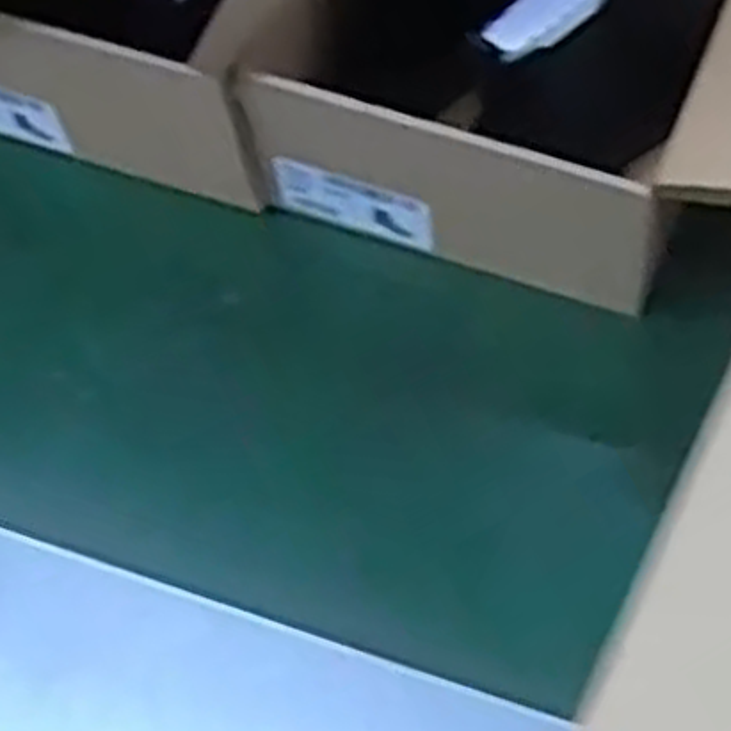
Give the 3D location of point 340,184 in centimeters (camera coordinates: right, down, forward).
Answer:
(-1.5, -11.1, 81.8)

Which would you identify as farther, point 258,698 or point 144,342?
point 144,342

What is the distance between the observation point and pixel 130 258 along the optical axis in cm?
85.9

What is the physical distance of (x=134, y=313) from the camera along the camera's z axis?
0.84 metres

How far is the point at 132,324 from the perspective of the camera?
84.1 centimetres

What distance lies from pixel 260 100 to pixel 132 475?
0.23 metres

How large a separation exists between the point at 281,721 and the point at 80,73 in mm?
398

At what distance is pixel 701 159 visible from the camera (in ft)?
2.32

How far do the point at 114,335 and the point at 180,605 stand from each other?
0.683 ft

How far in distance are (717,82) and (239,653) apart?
39.9 cm

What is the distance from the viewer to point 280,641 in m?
0.69

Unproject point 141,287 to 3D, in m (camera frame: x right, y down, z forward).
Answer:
(-0.137, -0.050, 0.849)

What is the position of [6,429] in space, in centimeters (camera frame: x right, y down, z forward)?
(-21.3, 3.7, 84.0)

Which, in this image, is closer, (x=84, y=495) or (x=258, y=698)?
(x=258, y=698)

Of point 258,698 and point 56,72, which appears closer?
point 258,698

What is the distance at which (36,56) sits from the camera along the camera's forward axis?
818 millimetres

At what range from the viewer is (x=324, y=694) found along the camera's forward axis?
0.68 metres

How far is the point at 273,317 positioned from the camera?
0.83 m

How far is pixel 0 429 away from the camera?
0.84 metres

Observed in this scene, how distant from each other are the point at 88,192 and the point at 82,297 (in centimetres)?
7.8

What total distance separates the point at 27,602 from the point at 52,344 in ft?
0.63
